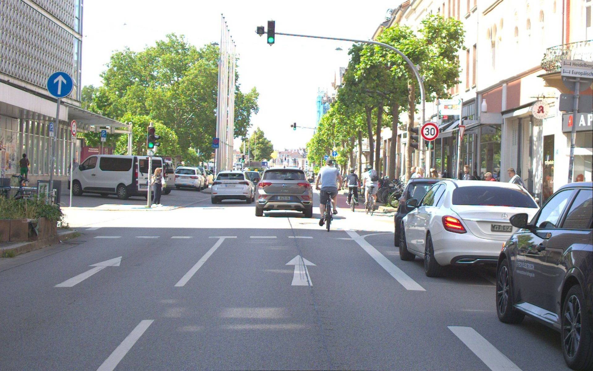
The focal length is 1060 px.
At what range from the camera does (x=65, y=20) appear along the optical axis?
59.9 metres

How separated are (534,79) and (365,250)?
26232 millimetres

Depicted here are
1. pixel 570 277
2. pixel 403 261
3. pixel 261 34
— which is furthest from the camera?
pixel 261 34

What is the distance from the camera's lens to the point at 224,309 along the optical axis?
446 inches

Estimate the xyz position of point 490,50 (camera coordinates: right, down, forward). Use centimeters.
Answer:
(993, -661, 5356)

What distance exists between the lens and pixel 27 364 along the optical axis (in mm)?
8200

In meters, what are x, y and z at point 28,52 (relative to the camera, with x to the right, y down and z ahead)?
(-12.92, -6.25, 51.50)

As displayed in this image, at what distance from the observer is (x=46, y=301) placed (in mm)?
12016

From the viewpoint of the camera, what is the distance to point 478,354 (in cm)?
895

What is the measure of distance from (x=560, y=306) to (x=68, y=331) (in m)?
4.47

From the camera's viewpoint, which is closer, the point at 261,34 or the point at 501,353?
the point at 501,353

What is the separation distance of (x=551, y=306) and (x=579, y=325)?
1.01 metres

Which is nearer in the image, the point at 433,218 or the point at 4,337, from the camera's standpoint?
the point at 4,337

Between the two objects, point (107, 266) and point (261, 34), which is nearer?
point (107, 266)

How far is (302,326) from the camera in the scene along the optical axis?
10.0 metres

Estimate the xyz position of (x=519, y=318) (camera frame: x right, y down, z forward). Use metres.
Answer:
(2.26, 1.36, 10.59)

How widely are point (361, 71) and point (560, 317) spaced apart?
143ft

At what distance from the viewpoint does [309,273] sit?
15161 mm

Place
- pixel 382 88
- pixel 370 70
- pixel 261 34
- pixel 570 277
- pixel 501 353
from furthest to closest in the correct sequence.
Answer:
pixel 382 88, pixel 370 70, pixel 261 34, pixel 501 353, pixel 570 277

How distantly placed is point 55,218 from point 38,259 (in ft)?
9.60

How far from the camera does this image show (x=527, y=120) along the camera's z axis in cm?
4646

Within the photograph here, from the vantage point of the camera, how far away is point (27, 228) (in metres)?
19.5

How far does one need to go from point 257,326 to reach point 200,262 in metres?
7.14
